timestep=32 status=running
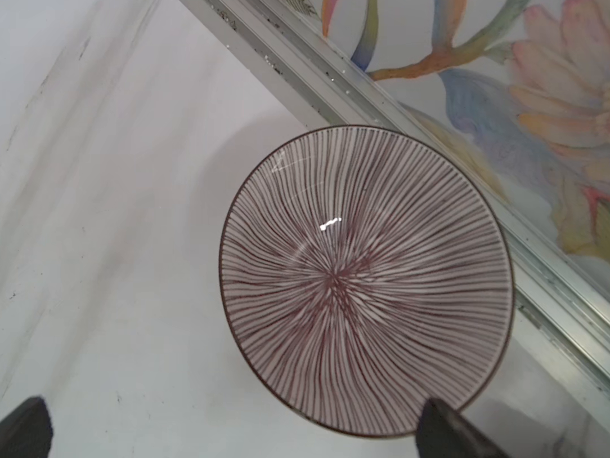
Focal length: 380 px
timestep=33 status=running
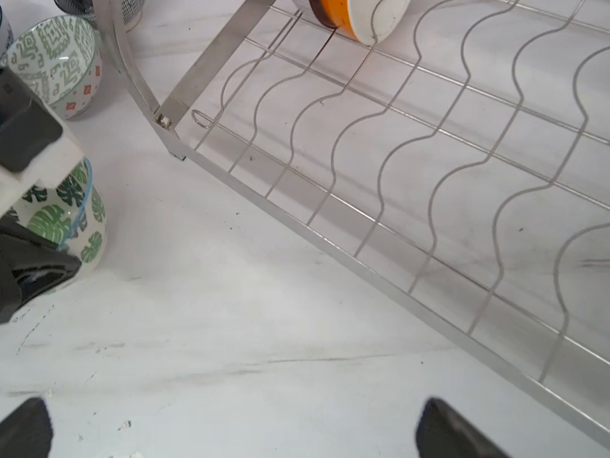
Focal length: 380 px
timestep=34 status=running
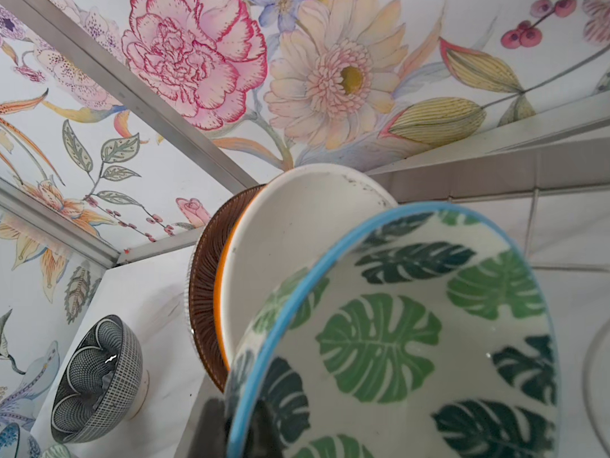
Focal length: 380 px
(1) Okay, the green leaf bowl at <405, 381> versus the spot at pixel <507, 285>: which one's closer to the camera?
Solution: spot at pixel <507, 285>
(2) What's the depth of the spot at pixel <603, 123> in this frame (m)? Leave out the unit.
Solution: 0.265
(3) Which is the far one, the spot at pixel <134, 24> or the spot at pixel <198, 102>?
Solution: spot at pixel <198, 102>
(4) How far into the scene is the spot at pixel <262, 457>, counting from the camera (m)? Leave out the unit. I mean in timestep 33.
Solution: 0.269
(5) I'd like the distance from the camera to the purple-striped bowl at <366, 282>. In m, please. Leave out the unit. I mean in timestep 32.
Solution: 0.199
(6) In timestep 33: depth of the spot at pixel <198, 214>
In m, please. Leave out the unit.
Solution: 0.329
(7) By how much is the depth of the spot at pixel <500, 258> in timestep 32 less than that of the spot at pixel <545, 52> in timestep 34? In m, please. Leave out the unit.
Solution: 0.106
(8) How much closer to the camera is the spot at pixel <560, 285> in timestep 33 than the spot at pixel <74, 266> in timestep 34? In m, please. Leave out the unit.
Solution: 0.327
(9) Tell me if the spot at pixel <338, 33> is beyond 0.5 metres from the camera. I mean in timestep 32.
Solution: no
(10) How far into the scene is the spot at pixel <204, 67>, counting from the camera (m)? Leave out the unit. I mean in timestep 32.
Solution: 0.231
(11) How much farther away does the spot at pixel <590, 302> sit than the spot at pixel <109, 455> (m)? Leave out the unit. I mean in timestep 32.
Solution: 0.081
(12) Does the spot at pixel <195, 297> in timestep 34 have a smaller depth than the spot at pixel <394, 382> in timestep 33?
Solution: yes
